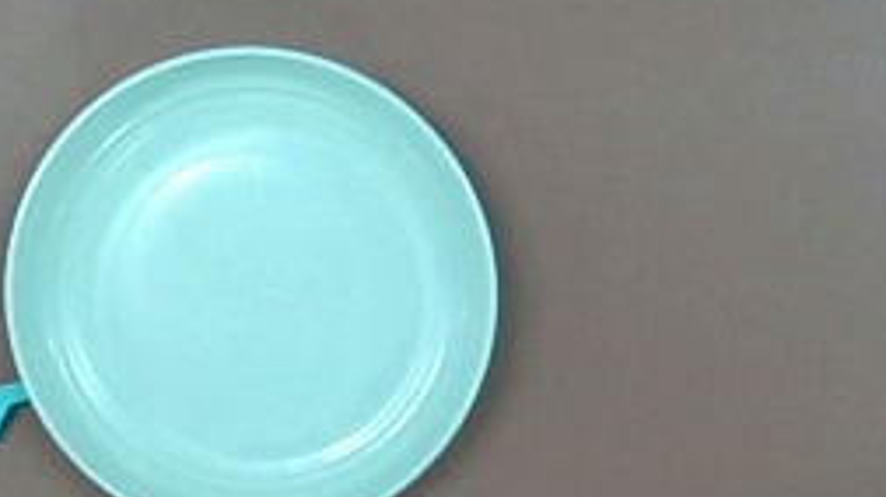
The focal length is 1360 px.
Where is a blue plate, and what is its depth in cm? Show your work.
Position in the image: (250, 257)
Edge pixels: (5, 294), (495, 294)
Span in the image = 495 - 5 = 490 px
Physical span ≈ 19.7 cm
Depth = focal length × physical span / span in the image = 1360 × 19.7 / 490 = 54.7 cm
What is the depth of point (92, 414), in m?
0.567
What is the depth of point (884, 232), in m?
0.560
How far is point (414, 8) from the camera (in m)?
0.551
